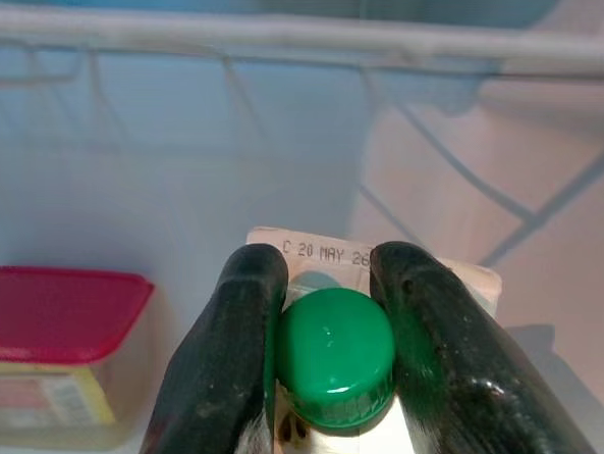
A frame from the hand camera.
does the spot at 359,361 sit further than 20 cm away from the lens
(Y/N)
N
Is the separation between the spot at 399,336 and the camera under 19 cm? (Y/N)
Y
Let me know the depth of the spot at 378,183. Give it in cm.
~20.0 cm
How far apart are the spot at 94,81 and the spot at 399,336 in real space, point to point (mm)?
~177 mm
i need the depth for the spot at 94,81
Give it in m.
~0.183 m
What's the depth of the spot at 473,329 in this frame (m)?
~0.063 m
